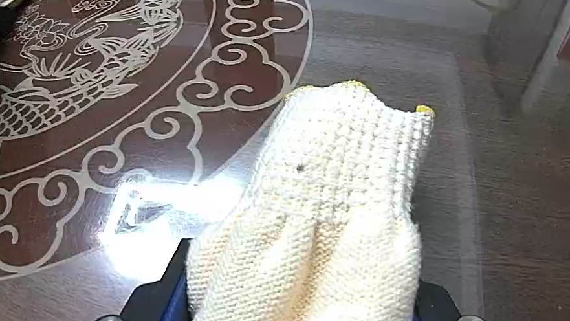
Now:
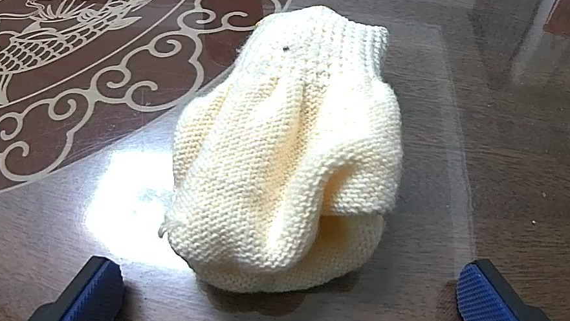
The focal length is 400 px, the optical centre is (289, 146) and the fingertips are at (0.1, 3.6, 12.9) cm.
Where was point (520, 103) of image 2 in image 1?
[544, 197]
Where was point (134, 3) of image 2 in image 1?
[132, 66]
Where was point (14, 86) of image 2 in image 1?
[4, 156]
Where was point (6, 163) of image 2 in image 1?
out of view
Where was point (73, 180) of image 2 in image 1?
[63, 281]
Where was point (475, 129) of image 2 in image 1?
[495, 235]
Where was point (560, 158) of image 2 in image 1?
out of view
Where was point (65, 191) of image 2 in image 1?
[56, 292]
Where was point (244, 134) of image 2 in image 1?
[242, 295]
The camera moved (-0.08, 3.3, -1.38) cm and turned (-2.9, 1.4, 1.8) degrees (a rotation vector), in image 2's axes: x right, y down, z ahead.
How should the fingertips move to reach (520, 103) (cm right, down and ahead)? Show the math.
In image 1: (544, 197)
Lens distortion: too large to triangulate
Depth by eye ~ 16.7 cm
Right of the camera ~ 11.0 cm
Down from the camera ~ -2.1 cm
From the fingertips = (right, down, depth) - fingertips = (11.0, -2.1, 16.7) - (0.1, 3.6, 12.9) = (10.9, -5.7, 3.8) cm
Between the fingers? no
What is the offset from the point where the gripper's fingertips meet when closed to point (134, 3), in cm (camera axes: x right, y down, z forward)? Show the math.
In image 1: (132, 66)
Lens distortion: too large to triangulate
Depth by eye ~ 21.1 cm
Right of the camera ~ -9.0 cm
Down from the camera ~ -8.4 cm
From the fingertips = (right, down, depth) - fingertips = (-9.0, -8.4, 21.1) - (0.1, 3.6, 12.9) = (-9.1, -12.0, 8.2) cm
Between the fingers? no
